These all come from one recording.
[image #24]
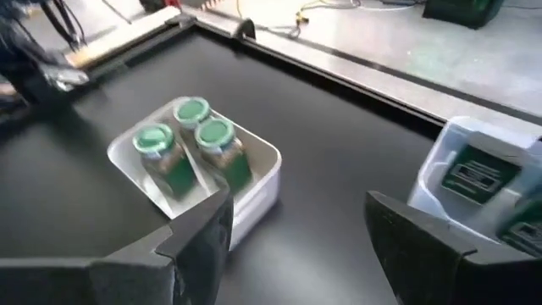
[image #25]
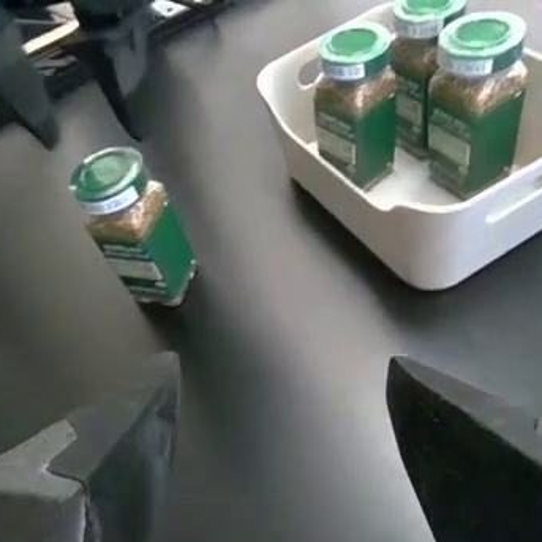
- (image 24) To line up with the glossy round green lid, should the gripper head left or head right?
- left
